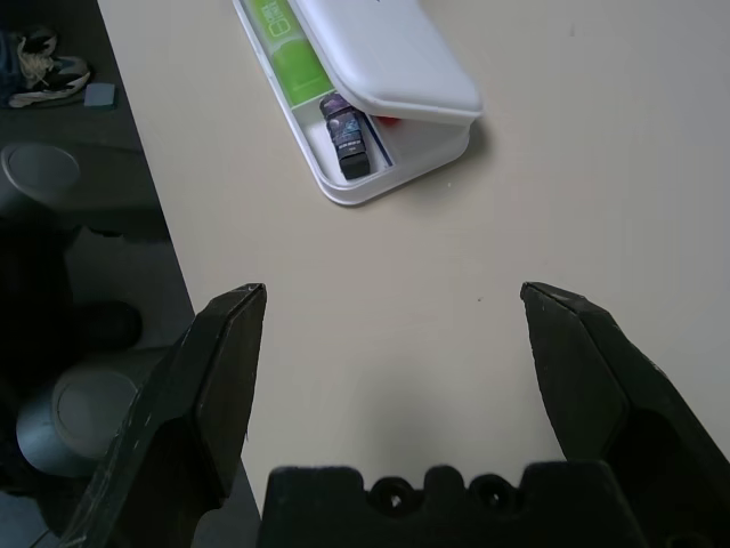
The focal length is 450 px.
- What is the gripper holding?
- Nothing.
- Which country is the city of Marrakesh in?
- Marrakesh is in Morocco.
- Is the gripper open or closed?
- It's open.
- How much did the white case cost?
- Can't tell from the photo.
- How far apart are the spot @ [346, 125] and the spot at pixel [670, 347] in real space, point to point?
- 0.187 metres.
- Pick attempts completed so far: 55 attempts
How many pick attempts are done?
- 55 attempts.
